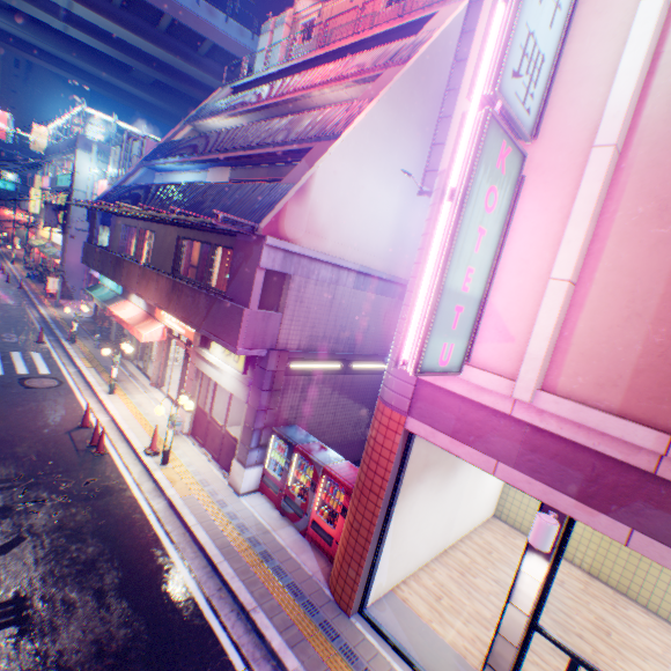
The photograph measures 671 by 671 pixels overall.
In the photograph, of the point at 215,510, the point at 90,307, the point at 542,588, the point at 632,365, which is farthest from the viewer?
the point at 90,307

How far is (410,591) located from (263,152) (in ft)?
45.6

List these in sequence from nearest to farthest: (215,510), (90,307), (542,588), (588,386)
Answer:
(588,386) → (542,588) → (215,510) → (90,307)

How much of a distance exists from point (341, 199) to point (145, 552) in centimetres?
1004

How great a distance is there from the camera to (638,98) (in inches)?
189

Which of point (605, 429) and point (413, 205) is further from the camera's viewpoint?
point (413, 205)

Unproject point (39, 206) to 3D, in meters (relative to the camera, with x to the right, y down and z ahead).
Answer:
(-31.25, -13.60, 40.28)

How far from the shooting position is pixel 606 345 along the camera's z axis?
4837 millimetres

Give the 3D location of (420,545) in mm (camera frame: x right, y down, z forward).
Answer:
(2157, 5310, 9176)

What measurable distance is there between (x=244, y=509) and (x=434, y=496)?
5.14 metres

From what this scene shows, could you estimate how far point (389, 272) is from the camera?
1288 centimetres

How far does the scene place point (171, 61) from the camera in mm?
36329

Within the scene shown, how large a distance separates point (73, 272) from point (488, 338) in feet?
116

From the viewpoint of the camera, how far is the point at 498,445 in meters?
5.75

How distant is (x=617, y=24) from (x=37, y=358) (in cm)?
2270

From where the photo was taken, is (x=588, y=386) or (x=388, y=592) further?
(x=388, y=592)

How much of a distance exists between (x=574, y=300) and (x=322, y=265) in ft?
22.5

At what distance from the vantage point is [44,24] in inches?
1643

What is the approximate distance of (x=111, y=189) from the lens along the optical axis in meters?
21.7

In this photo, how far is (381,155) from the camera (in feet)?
36.6

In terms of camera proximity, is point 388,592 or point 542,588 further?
point 388,592

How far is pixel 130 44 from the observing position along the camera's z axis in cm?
3759

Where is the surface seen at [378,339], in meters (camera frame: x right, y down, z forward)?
(1.60, 0.17, 13.49)
